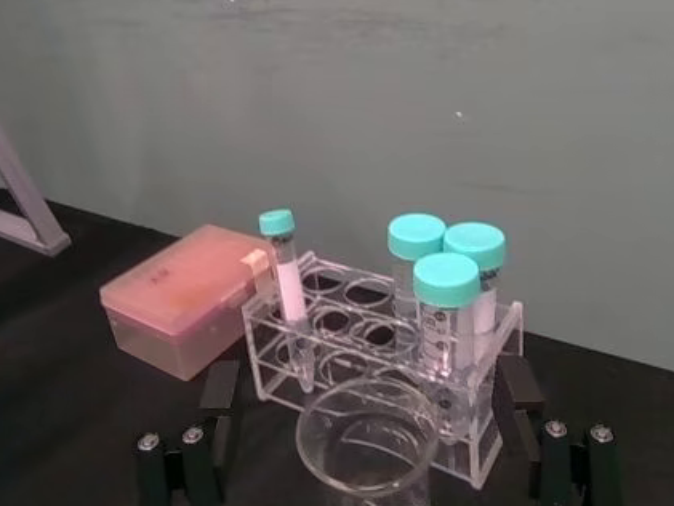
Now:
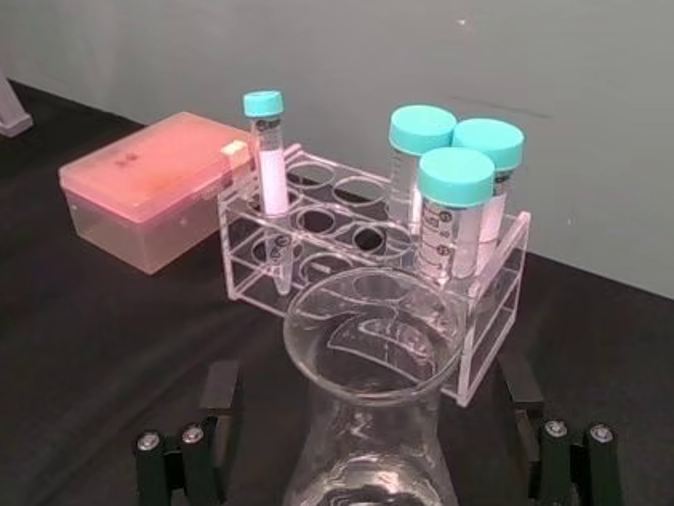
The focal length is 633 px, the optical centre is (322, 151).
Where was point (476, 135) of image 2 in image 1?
[463, 239]
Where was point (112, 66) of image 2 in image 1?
[140, 174]
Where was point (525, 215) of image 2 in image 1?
[517, 304]
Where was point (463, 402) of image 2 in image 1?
[477, 485]
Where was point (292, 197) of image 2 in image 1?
[308, 302]
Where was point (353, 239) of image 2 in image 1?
[365, 337]
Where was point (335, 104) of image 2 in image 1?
[350, 197]
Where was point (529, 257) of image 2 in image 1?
[530, 338]
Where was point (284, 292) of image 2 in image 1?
[308, 390]
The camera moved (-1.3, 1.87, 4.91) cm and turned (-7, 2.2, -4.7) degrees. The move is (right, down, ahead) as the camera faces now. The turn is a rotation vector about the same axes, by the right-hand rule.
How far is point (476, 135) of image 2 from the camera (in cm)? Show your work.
Match in image 1: (463, 239)
Lens distortion: small
Corrected for the turn = (463, 239) rotated by (7, -2.2, 4.7) degrees = (432, 171)
Disparity in x = 432 − 476 = -44 px
Pixels from centre = 432 − 322 = 110 px
Depth = (focal length × move right − pixels from centre × move ahead) ÷ disparity = (633 × (-1.3) − 110 × 4.91) ÷ (-44) = (-822.9 − 540.1) ÷ (-44) = -1363 ÷ (-44) = 31.0 cm
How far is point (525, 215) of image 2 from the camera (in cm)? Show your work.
Match in image 1: (517, 304)
Lens distortion: small
Corrected for the turn = (517, 304) rotated by (7, -2.2, 4.7) degrees = (477, 237)
Disparity in x = 477 − 525 = -48 px
Pixels from centre = 477 − 322 = 155 px
Depth = (focal length × move right − pixels from centre × move ahead) ÷ disparity = (633 × (-1.3) − 155 × 4.91) ÷ (-48) = (-822.9 − 761.05) ÷ (-48) = -1583.95 ÷ (-48) = 33.0 cm
